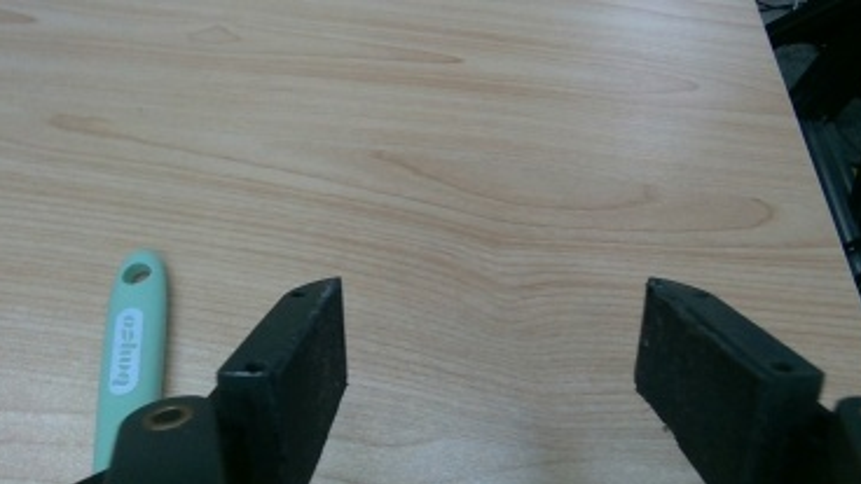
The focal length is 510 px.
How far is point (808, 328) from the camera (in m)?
0.151
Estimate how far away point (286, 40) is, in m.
0.209
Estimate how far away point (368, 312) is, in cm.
14.7
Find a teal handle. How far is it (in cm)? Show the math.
Pixel: (132, 358)
Endpoints: (101, 359), (162, 364)
Size in pixels = sqrt((162 - 101)^2 + (364 - 359)^2) = 61 px
True size ≈ 1.5 cm
Distance from the camera = focal length * true size / size in pixels = 510 * 1.5 / 61 = 12.5 cm
